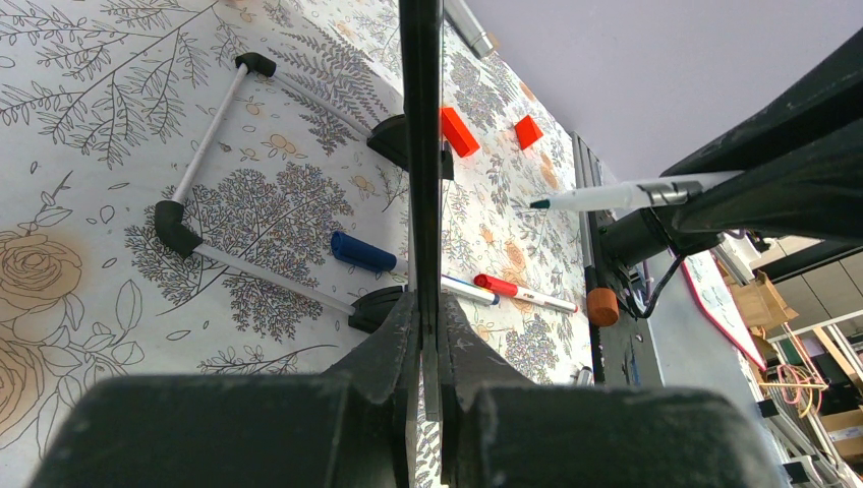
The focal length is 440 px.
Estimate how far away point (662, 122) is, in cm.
78.5
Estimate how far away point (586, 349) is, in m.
0.41
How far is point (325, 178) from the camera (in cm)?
27.5
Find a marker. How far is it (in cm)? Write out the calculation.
Position in the image: (657, 192)
Opposite edges: (530, 207), (715, 185)
Apparent span = √((715 - 530)² + (207 - 185)²) = 186 px
Physical span ≈ 6.8 cm
Depth = focal length · physical span / apparent span = 440 · 6.8 / 186 = 16.1 cm
